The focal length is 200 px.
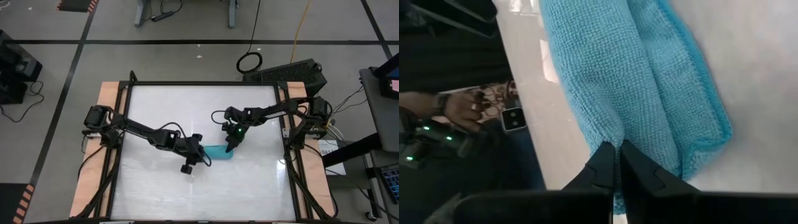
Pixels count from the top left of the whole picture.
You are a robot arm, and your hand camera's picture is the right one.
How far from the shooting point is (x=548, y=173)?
14.33 inches

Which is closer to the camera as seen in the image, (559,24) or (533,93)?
(559,24)

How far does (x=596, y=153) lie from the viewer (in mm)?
84

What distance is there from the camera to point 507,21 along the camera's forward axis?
1.317 feet

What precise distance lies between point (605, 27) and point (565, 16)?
24 millimetres

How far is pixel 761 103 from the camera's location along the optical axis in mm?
97

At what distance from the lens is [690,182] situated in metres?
0.14

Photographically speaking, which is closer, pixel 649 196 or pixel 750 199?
pixel 750 199

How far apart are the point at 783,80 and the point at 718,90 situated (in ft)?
0.09

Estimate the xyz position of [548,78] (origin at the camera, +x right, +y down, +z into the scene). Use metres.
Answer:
(-0.071, -0.050, 0.289)

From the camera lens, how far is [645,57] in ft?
0.39

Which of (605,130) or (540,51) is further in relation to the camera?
(540,51)

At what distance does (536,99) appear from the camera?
34.4 centimetres

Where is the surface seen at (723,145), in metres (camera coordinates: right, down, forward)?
(0.066, 0.017, 0.107)

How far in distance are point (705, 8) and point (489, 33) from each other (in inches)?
6.12

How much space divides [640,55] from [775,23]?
0.06 metres

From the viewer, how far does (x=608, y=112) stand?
4.20 inches

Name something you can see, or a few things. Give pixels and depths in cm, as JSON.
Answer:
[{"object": "cloth", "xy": [611, 74], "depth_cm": 11.4}]
